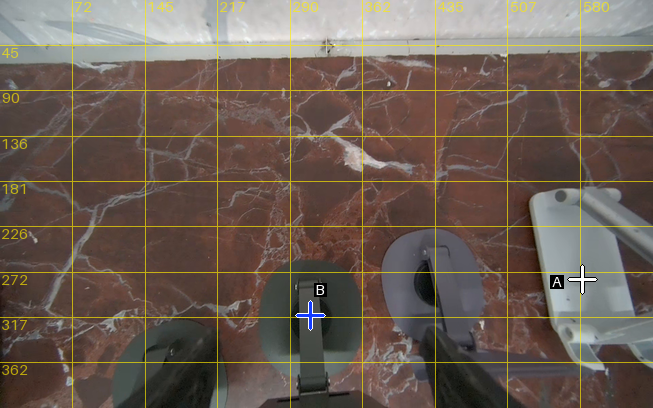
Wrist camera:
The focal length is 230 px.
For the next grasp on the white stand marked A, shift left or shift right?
right
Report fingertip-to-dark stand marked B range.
7 cm
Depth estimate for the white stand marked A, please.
19 cm
